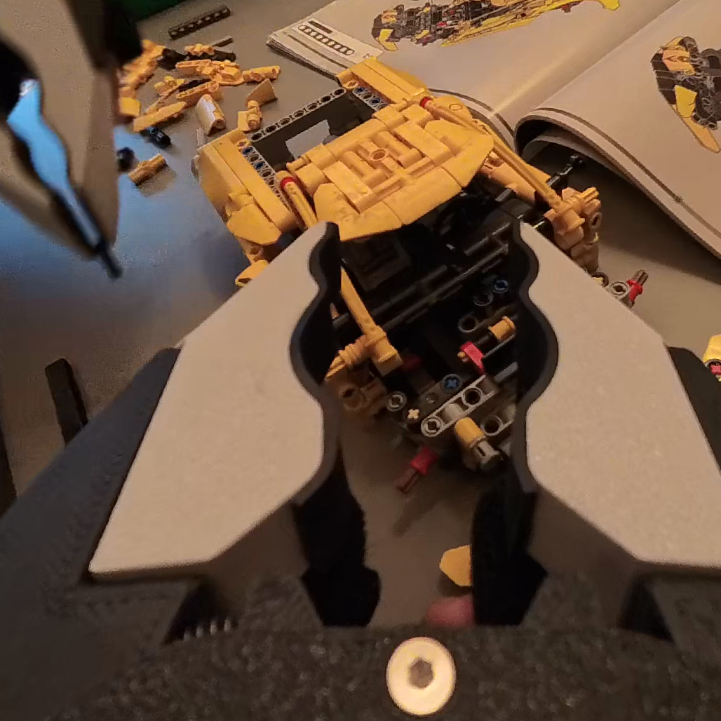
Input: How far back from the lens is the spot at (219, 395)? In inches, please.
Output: ~3.5 in
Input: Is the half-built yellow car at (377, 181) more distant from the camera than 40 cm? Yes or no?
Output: no
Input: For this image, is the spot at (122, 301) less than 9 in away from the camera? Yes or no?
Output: no
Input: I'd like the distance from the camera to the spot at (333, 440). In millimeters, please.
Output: ~80 mm
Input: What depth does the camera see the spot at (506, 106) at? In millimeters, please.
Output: ~265 mm
